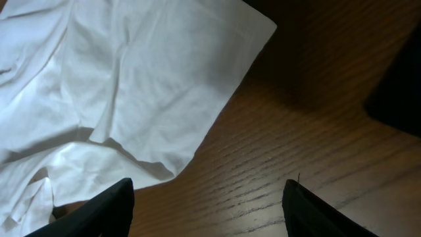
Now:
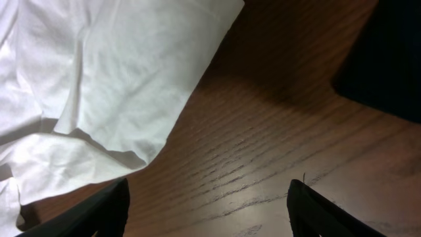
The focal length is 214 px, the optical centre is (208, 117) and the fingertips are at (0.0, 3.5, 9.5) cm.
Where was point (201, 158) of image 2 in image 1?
[227, 173]
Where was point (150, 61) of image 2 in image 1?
[182, 78]
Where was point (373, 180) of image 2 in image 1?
[408, 209]
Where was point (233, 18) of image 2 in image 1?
[265, 39]
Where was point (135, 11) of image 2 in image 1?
[170, 31]
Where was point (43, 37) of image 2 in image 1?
[86, 54]
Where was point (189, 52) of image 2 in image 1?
[220, 72]
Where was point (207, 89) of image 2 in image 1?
[237, 107]
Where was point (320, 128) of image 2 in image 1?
[350, 151]
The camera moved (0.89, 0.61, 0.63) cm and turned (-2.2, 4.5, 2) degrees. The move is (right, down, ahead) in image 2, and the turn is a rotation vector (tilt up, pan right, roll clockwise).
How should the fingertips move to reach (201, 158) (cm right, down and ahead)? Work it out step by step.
Match in image 1: (227, 173)
Lens distortion: small
Without the rotation = (227, 173) rotated by (2.2, -4.5, -2) degrees = (212, 164)
Parallax in x = 212 - 201 = 11 px
Pixels from centre = 212 - 208 = 4 px
Depth = (focal length · move right - pixels from centre · move ahead) / parallax = (214 · 0.89 - 4 · 0.63) / 11 = (190.46 - 2.52) / 11 = 187.94 / 11 = 17.1 cm
Right of the camera = (x - centre x) · depth / focal length = (201 - 208) · 17.1 / 214 = -0.6 cm
Down from the camera = (y - centre y) · depth / focal length = (158 - 117) · 17.1 / 214 = 3.3 cm
From the fingertips = (right, down, depth) - fingertips = (-0.6, 3.3, 17.1) - (0.0, 3.5, 9.5) = (-0.6, -0.2, 7.6) cm
If I closed now, would that point be between the fingertips? no
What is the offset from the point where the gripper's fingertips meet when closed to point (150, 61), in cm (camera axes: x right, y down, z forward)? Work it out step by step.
Match in image 1: (182, 78)
Lens distortion: small
Without the rotation = (182, 78) rotated by (2.2, -4.5, -2) degrees = (163, 70)
Parallax in x = 163 - 150 = 13 px
Pixels from centre = 163 - 208 = -45 px
Depth = (focal length · move right - pixels from centre · move ahead) / parallax = (214 · 0.89 - (-45) · 0.63) / 13 = (190.46 - (-28.35)) / 13 = 218.81 / 13 = 16.8 cm
Right of the camera = (x - centre x) · depth / focal length = (150 - 208) · 16.8 / 214 = -4.6 cm
Down from the camera = (y - centre y) · depth / focal length = (61 - 117) · 16.8 / 214 = -4.4 cm
From the fingertips = (right, down, depth) - fingertips = (-4.6, -4.4, 16.8) - (0.0, 3.5, 9.5) = (-4.6, -7.9, 7.3) cm
If I closed now, would that point be between the fingertips? no
